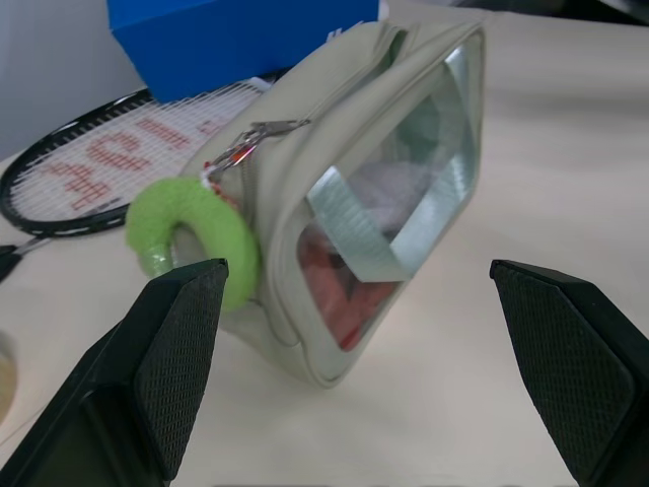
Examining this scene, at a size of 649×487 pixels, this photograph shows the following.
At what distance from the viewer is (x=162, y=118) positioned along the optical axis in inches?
19.95

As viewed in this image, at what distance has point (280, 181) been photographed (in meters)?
0.18

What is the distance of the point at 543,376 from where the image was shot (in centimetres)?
8.0

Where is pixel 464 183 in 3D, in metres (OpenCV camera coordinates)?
(0.104, -0.047, 0.298)

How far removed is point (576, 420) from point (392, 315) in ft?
0.72

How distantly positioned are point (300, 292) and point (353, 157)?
7.2 centimetres

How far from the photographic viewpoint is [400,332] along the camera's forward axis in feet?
0.91

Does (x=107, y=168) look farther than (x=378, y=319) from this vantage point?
Yes

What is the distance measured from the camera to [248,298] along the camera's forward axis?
7.33 inches

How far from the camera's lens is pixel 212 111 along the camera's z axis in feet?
1.65

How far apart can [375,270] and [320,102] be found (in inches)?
3.74

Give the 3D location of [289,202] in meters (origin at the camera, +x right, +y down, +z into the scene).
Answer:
(-0.015, -0.019, 0.172)

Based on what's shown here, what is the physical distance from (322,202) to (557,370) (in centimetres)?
12.7

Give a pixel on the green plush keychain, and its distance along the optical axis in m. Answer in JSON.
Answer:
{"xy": [193, 238], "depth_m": 0.180}

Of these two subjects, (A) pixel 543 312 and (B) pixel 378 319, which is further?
(B) pixel 378 319

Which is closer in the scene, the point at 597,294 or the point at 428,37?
the point at 597,294

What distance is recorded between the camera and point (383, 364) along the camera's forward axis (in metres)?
0.26

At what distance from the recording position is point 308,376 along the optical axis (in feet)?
0.77
